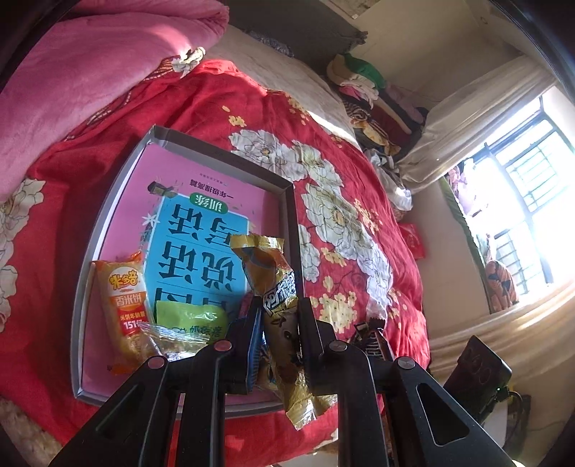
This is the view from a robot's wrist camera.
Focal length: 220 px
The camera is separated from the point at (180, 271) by 204 millimeters.
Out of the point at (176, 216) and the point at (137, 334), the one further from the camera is the point at (176, 216).
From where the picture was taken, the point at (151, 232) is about 199 millimeters away.
